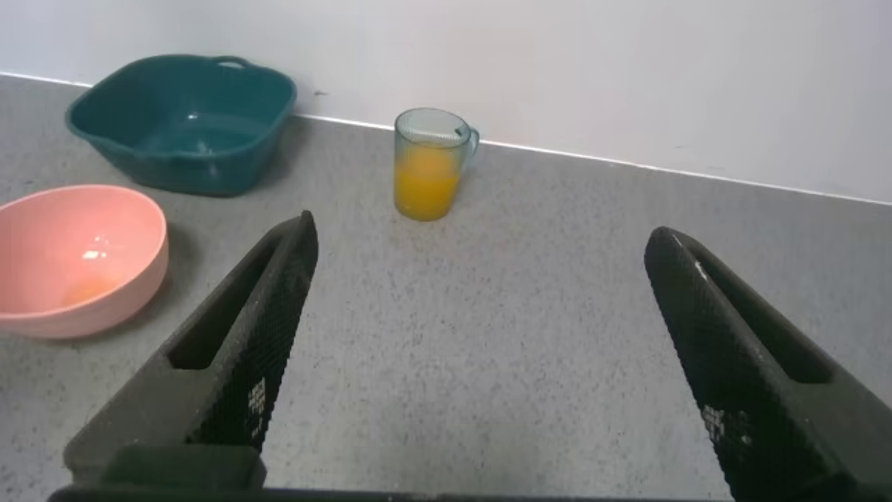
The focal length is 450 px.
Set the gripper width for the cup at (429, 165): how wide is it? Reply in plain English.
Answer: Looks like 7.9 cm.
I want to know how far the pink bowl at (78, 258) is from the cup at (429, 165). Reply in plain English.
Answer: Estimated: 34.5 cm.
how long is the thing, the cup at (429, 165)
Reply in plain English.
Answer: That's around 12.8 cm.
